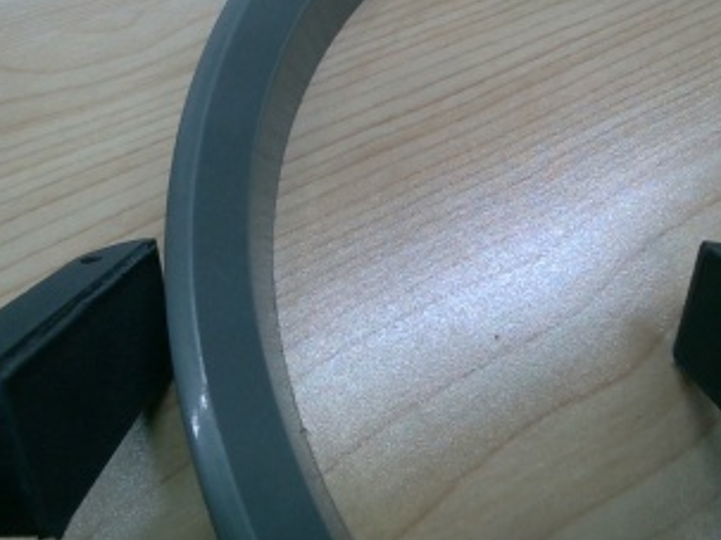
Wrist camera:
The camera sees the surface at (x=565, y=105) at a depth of 12 centimetres.
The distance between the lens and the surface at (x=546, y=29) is 13 centimetres.
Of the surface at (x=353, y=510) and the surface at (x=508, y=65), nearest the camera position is the surface at (x=353, y=510).
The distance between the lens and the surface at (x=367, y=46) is 12 centimetres.
